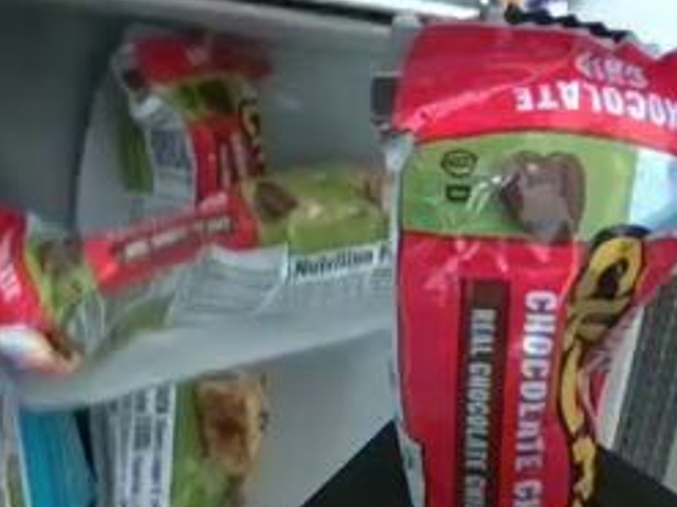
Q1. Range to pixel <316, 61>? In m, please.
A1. Roughly 0.20 m.

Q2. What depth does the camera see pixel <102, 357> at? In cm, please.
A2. Depth: 15 cm.

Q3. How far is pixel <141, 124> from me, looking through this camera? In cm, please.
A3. 17 cm, roughly.

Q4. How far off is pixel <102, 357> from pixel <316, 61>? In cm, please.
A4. Around 8 cm, point to point.

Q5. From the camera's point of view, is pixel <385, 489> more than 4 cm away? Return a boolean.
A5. true

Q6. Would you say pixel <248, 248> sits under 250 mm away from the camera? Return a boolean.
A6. true

